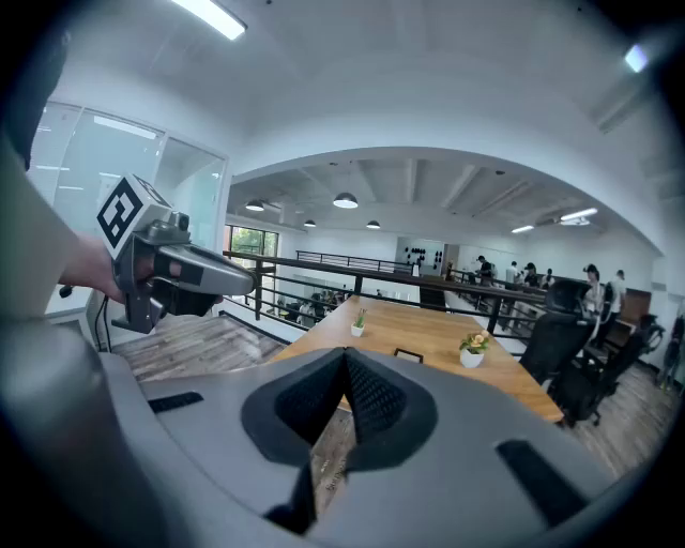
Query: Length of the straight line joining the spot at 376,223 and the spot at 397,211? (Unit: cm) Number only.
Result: 100.2
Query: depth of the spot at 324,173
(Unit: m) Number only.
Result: 3.979
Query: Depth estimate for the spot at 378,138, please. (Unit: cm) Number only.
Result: 123.4
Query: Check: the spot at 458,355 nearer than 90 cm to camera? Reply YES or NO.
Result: YES.
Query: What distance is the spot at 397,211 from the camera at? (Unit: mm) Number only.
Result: 5696
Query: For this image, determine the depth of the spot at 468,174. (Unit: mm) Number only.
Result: 2887
